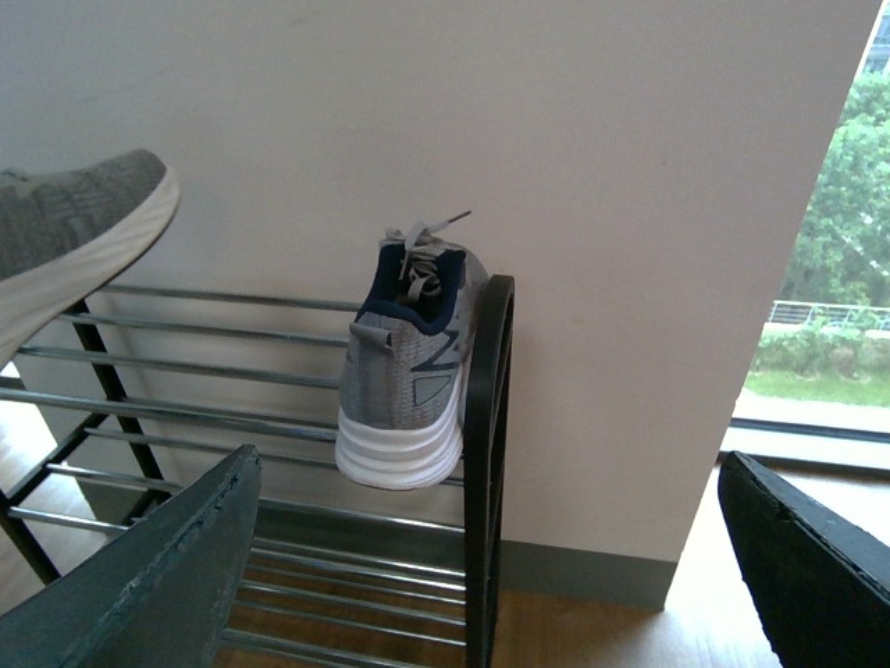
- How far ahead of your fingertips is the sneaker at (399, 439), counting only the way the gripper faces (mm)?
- about 172 mm
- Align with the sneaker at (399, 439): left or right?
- left
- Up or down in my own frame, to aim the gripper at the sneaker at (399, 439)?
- down
